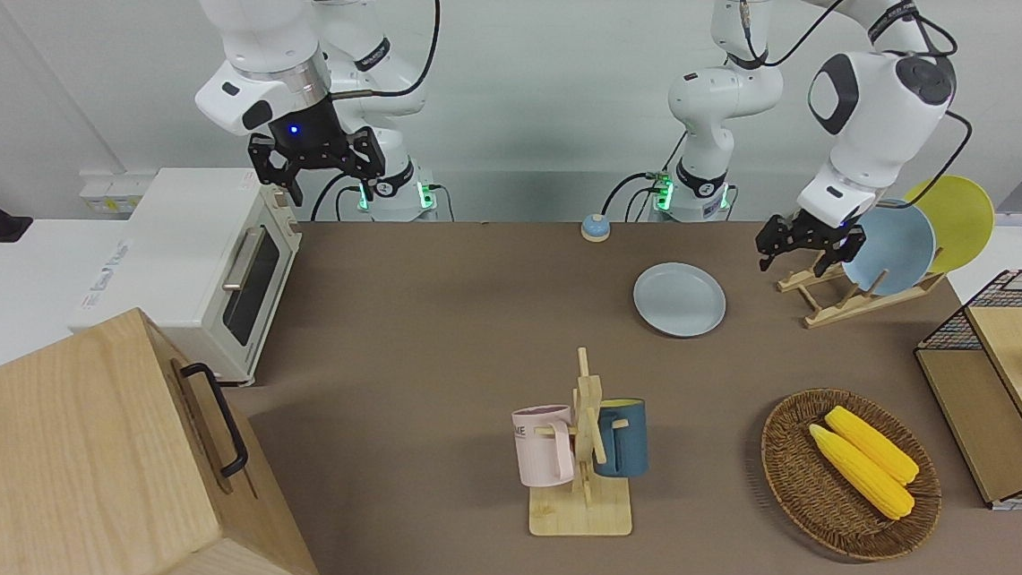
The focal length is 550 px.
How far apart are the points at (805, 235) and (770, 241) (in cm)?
5.0
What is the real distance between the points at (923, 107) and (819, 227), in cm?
20.1
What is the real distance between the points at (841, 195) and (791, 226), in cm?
11.0
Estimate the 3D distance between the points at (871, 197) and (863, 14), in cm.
29.5
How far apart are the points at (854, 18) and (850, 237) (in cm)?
32.2
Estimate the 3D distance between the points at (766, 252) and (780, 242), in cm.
2.8
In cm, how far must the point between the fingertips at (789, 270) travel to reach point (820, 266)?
4.8
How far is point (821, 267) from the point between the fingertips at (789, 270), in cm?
4.8
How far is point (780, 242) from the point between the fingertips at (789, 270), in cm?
6.6
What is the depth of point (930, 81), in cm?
62.6
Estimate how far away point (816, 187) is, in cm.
73.0
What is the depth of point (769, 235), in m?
0.839
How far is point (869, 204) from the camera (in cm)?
73.8
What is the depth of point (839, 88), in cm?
69.7
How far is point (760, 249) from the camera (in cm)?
85.7
